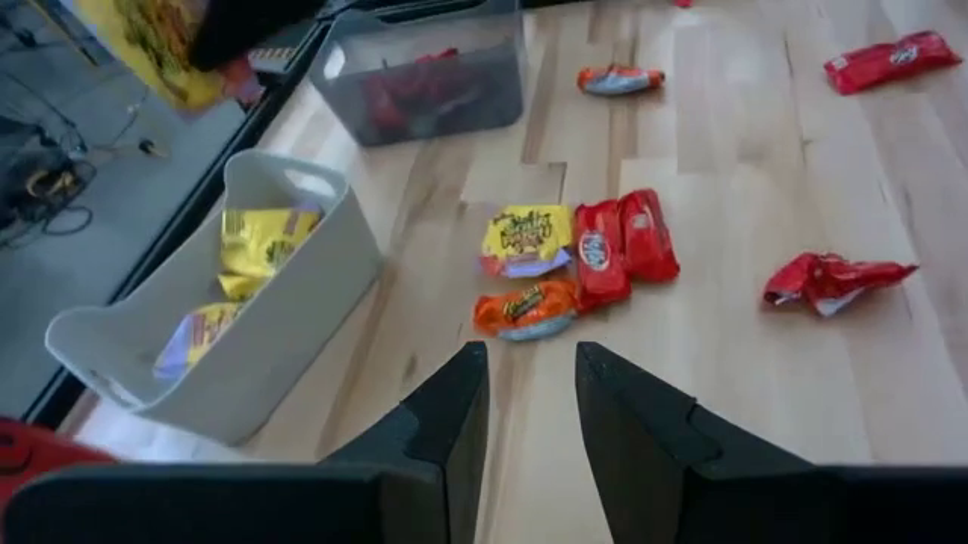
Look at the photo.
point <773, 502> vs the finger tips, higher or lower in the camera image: lower
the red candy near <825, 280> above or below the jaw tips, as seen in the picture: above
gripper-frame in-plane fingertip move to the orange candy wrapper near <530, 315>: 2 cm to the right; 8 cm down
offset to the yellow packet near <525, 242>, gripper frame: 2 cm to the right; 4 cm down; 25 cm forward
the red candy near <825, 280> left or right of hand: right
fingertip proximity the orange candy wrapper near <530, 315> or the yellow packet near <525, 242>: the orange candy wrapper
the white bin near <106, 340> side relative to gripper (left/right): left
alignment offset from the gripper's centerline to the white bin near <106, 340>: 28 cm to the left; 11 cm down
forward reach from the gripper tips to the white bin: 21 cm
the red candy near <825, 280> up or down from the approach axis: down
